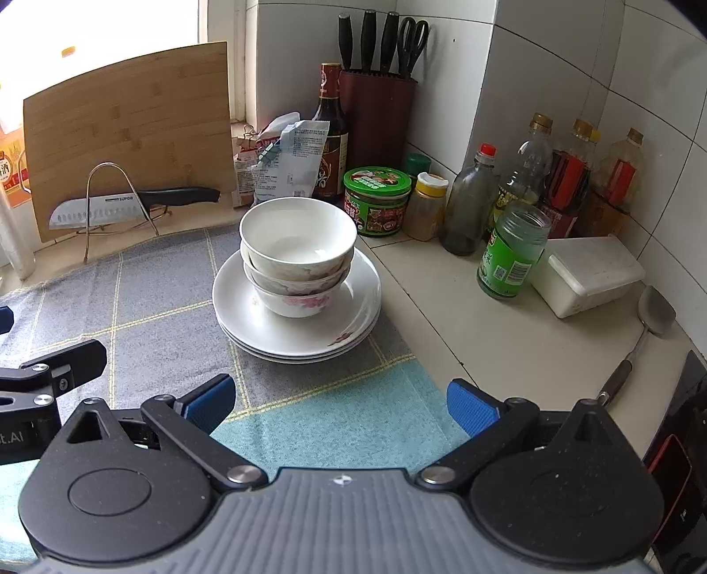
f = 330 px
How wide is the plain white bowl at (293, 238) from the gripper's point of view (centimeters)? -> 10.6 cm
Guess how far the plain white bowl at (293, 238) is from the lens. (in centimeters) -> 33.9 cm
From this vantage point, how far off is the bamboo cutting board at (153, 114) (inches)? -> 14.5 in
